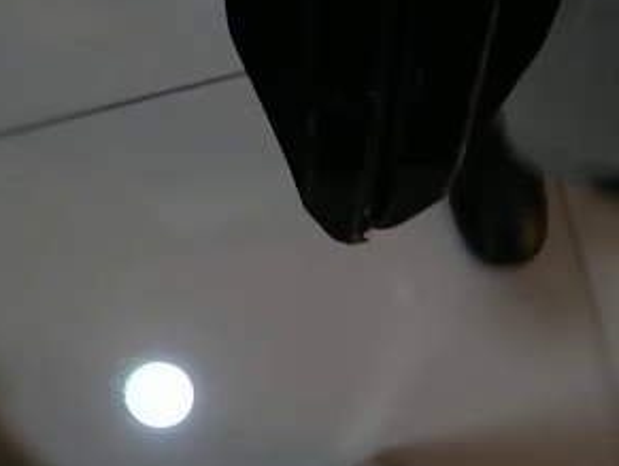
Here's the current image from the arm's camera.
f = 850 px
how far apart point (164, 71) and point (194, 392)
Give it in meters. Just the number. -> 0.250
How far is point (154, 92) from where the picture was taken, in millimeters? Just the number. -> 663
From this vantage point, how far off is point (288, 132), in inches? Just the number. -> 3.4
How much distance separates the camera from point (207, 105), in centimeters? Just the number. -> 66.6
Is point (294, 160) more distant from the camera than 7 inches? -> Nope.
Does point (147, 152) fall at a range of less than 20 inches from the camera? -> Nope.
